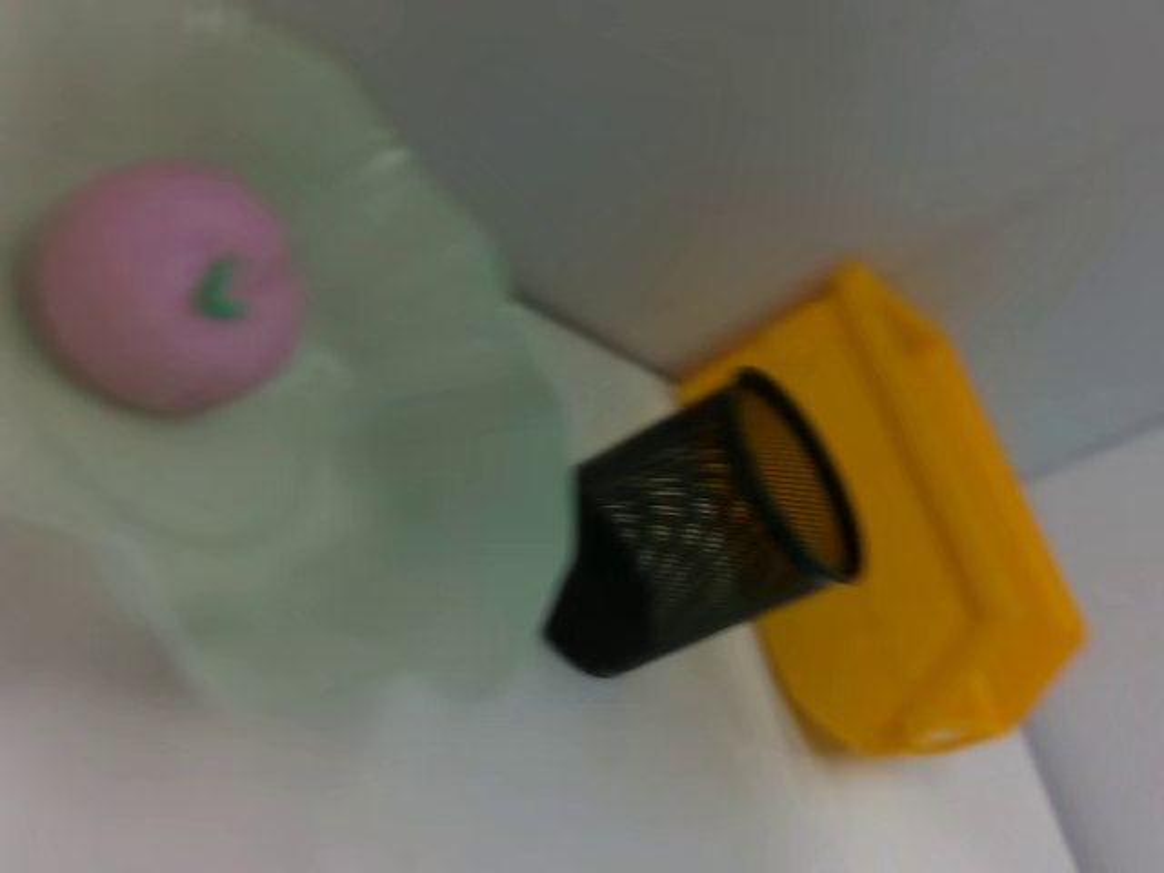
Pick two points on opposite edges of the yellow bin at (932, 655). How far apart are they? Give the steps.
True size ≈ 23.4 cm
Edge pixels: (775, 325), (976, 741)
Apparent size = √((976 − 775)² + (741 − 325)²) = 462 px
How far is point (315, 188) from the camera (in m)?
0.35
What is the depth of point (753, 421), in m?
0.42
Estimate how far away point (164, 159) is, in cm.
32.4
